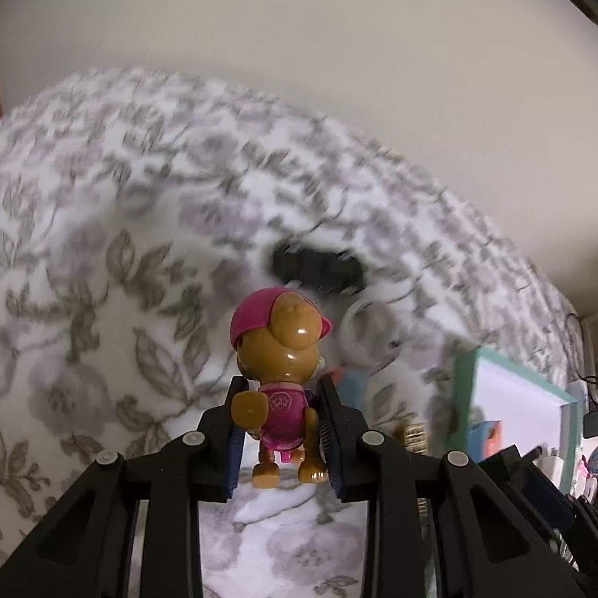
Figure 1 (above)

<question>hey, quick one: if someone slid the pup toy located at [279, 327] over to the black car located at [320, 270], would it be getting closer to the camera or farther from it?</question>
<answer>farther</answer>
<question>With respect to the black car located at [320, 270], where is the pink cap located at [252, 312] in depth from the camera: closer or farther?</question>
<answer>closer</answer>
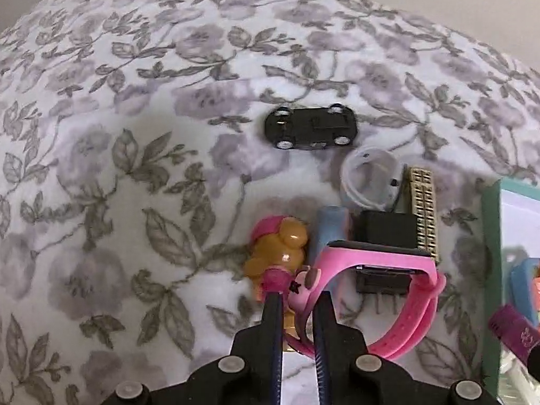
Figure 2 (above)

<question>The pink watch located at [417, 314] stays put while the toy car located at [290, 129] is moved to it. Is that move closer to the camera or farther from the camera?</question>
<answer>closer</answer>
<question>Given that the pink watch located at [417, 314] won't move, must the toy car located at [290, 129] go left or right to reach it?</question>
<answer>right</answer>
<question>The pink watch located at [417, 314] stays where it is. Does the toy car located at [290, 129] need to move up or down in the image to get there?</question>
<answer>down</answer>
